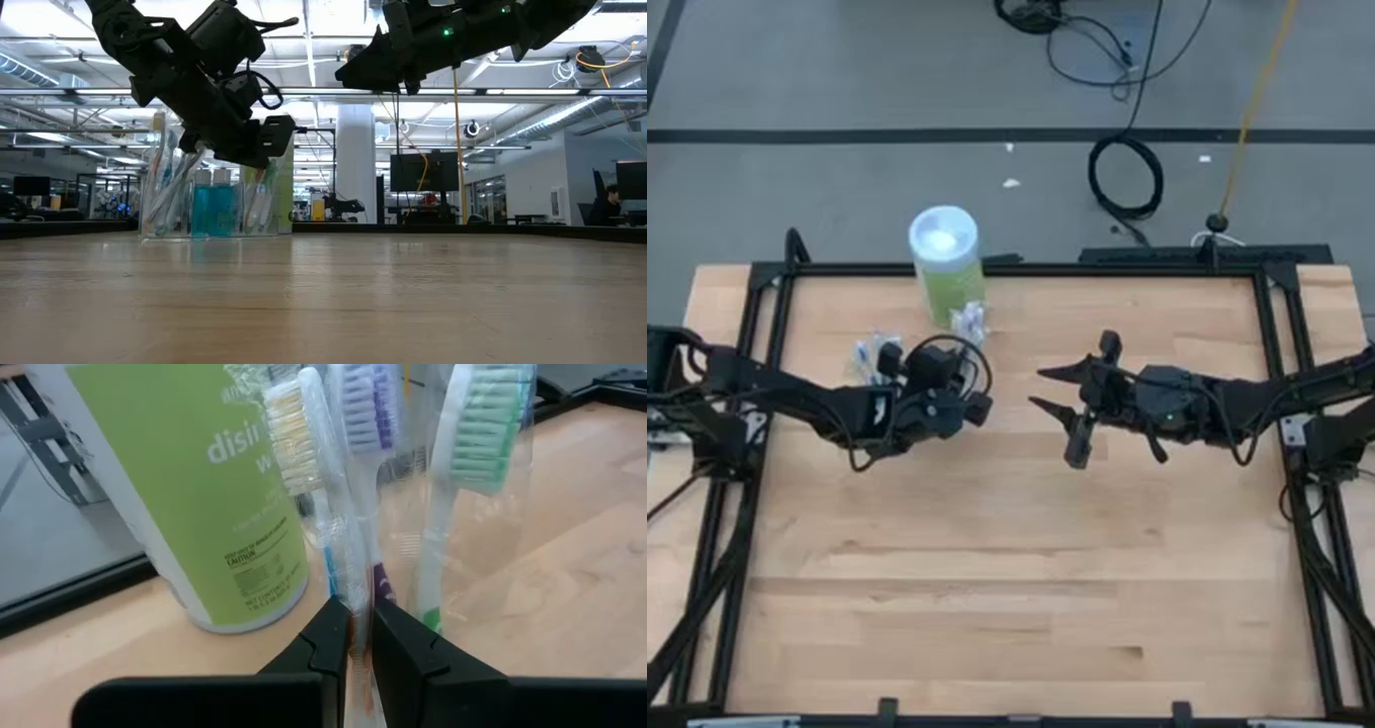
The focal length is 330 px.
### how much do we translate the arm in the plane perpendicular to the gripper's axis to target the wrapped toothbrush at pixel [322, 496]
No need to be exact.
Needs 1 centimetre left and 4 centimetres up to point at the wrapped toothbrush at pixel [322, 496].

